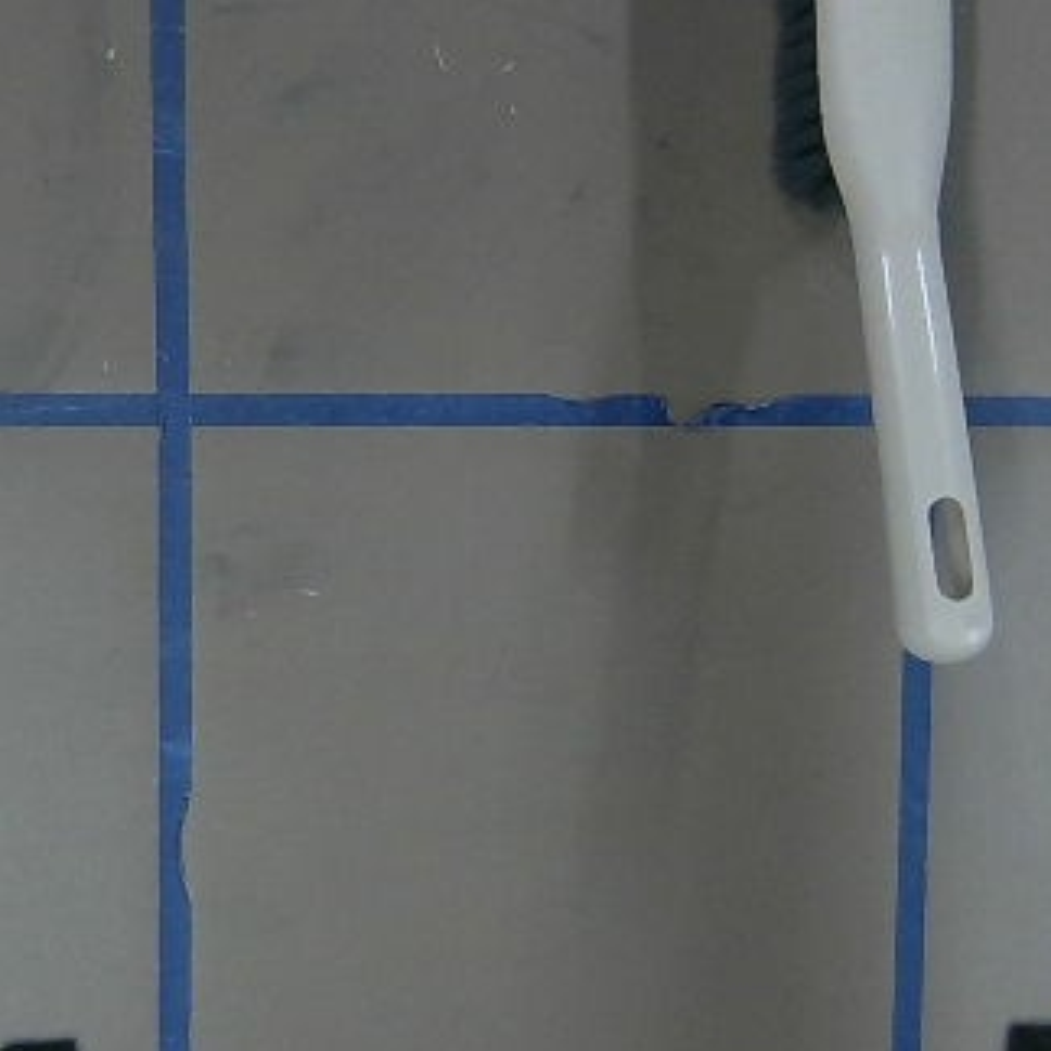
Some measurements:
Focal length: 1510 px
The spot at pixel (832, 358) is 0.000m above the table.
